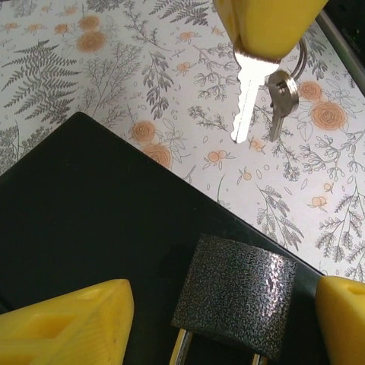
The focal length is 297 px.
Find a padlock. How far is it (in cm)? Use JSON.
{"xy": [237, 300], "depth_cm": 8.0}
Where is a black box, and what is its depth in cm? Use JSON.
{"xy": [89, 213], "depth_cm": 11.9}
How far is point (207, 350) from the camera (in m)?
0.085
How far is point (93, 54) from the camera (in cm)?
39.5
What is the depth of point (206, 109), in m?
0.347
